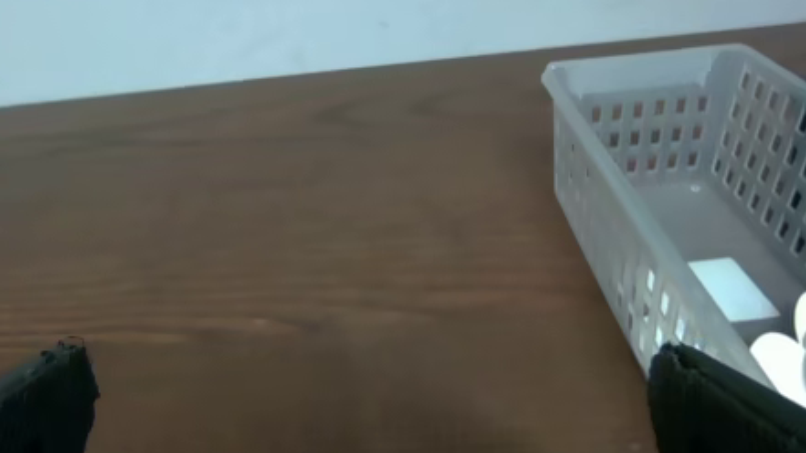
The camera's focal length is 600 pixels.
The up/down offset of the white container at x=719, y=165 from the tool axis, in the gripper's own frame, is 95 mm down.
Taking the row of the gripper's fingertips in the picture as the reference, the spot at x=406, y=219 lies above it.
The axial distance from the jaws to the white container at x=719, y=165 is 274 mm.
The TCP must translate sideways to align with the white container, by 229 mm to the right.
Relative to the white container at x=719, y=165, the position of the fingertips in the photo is lower.
